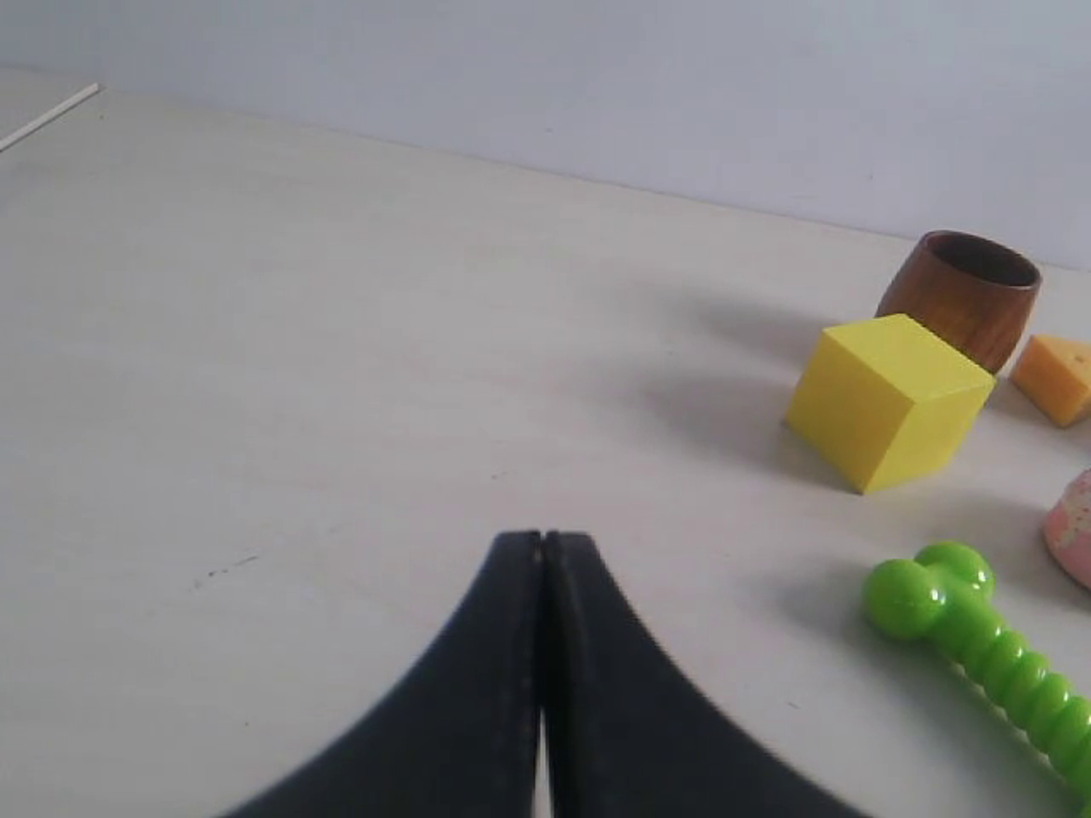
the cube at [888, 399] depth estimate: 380 millimetres
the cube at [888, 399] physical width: 84 millimetres
